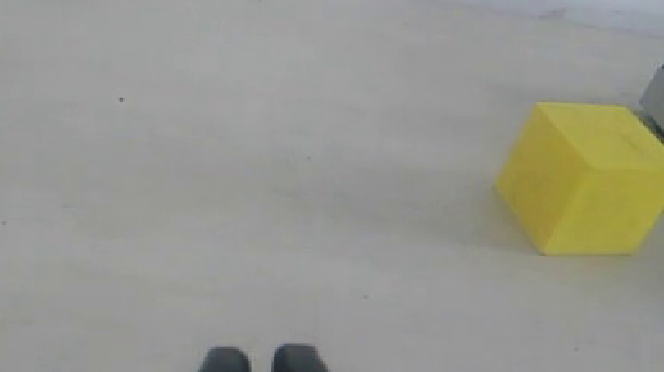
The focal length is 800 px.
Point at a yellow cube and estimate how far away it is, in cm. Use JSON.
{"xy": [589, 181], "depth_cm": 41.2}
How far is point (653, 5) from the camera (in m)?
0.721
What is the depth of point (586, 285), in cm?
42.6
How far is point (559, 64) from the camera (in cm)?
64.9
